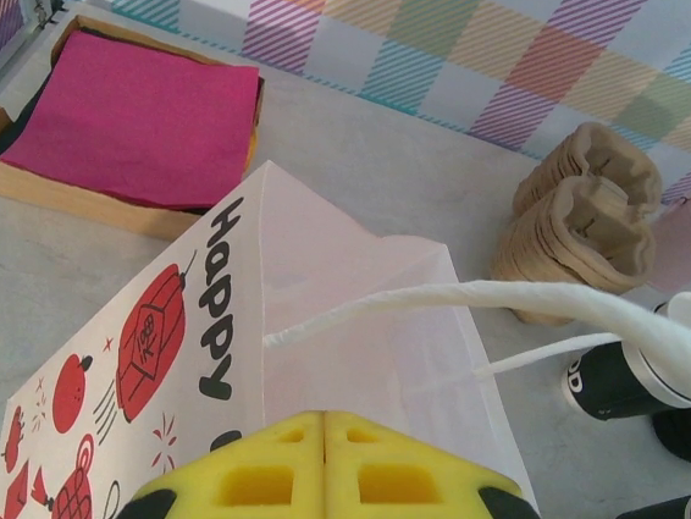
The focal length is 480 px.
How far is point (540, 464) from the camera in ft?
1.498

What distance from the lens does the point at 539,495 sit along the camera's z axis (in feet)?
1.445

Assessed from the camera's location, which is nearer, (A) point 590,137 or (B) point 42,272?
(B) point 42,272

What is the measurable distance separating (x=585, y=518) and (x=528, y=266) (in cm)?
23.4

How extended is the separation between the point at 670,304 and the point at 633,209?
12.1 cm

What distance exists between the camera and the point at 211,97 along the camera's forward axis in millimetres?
491

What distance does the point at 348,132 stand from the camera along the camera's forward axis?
617mm

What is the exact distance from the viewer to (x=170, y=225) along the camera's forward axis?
16.39 inches

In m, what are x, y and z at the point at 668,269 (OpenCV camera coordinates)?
(0.415, 0.012, 0.632)

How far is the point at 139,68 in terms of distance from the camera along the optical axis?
0.481m

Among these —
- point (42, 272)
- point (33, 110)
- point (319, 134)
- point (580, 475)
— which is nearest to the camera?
point (42, 272)

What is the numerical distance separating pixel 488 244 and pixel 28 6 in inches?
25.38

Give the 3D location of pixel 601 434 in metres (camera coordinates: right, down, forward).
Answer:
(0.262, 0.179, 0.501)

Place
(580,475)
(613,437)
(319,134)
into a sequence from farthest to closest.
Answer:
(319,134), (613,437), (580,475)

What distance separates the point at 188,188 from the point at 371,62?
0.353 m

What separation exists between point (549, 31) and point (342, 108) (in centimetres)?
27.3

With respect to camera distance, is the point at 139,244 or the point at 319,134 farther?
the point at 319,134

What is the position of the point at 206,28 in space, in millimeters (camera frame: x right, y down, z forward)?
(-184, -306, 622)

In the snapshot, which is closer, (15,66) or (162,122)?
(162,122)

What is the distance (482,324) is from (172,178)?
13.74 inches

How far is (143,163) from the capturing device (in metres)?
0.426

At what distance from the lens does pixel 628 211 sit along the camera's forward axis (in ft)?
1.614

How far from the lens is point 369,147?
616 mm
